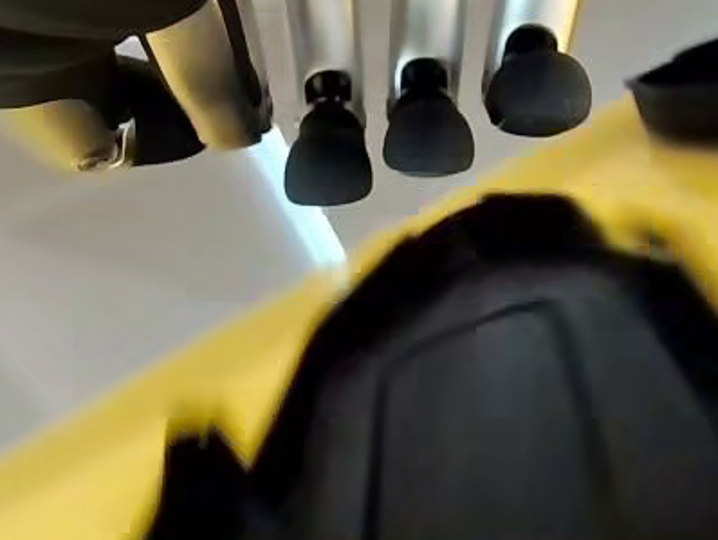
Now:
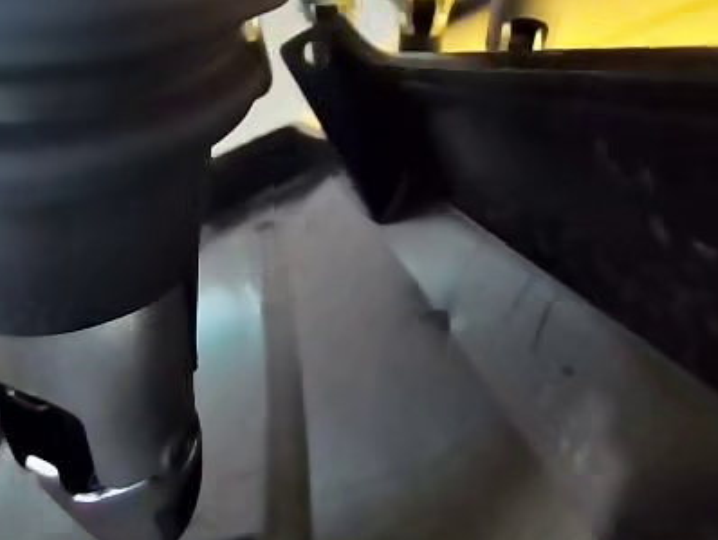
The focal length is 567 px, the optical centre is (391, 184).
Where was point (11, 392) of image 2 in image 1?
on the gripper
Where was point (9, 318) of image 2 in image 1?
on the gripper
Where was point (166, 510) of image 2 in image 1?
on the gripper
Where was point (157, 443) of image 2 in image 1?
on the gripper
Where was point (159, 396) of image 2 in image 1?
on the gripper
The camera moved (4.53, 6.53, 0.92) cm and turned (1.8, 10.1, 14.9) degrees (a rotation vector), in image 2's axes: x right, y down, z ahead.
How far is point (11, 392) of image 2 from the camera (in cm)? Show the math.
Match in image 1: it moves with the camera, so can't triangulate
Depth by eye ≈ 7.2 cm
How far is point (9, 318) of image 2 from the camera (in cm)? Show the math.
Match in image 1: it moves with the camera, so can't triangulate
Depth by eye ≈ 6.5 cm
